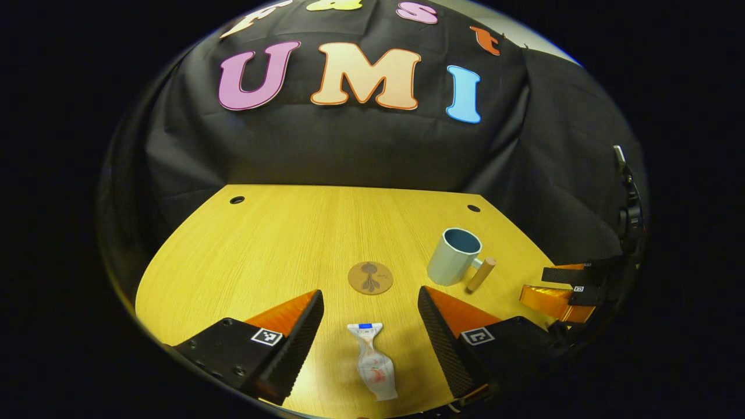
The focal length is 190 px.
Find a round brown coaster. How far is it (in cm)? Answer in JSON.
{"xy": [371, 277], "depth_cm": 33.0}
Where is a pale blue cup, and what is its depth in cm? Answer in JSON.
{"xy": [454, 256], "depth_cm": 26.8}
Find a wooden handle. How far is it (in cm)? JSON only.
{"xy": [481, 274], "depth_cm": 25.1}
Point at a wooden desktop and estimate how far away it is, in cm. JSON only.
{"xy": [279, 244], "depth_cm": 37.3}
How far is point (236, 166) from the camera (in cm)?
54.5
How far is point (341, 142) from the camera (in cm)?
58.6
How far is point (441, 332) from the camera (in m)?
0.08
